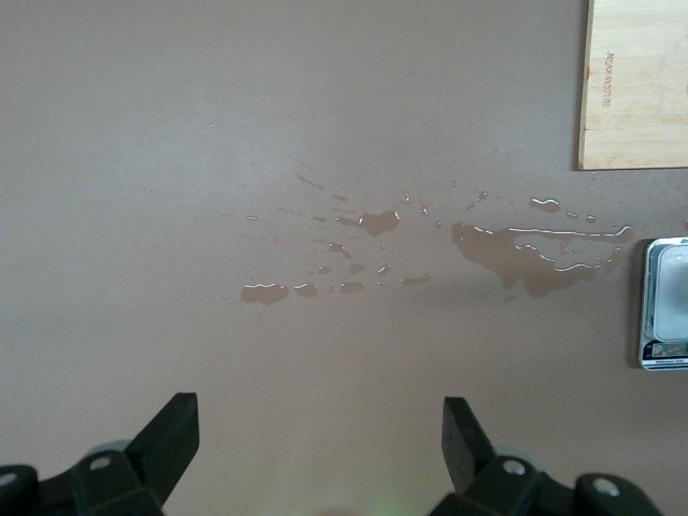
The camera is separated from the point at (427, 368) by 659 millimetres.
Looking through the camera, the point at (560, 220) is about 612 millimetres away.
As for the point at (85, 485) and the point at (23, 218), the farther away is the point at (23, 218).
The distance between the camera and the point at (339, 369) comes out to 661 millimetres.
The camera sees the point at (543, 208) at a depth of 609 millimetres.
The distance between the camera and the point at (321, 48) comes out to 573 millimetres.
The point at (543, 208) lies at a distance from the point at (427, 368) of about 299 millimetres.
